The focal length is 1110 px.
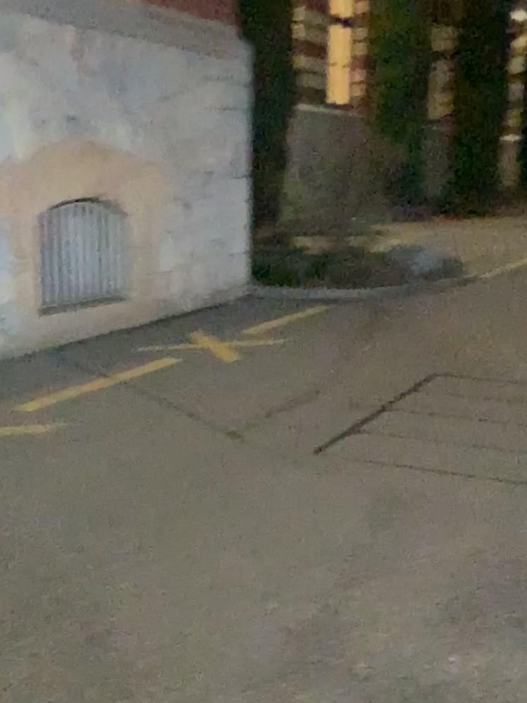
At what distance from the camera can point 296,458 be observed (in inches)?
195

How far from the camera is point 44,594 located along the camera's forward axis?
3.65 meters

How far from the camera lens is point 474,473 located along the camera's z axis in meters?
4.81

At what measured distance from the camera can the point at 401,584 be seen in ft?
12.5

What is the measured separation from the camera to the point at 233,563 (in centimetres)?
393

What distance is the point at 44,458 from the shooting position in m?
4.91

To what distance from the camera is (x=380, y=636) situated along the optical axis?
3408 millimetres

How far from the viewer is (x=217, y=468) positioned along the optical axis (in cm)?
481

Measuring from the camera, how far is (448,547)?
411cm
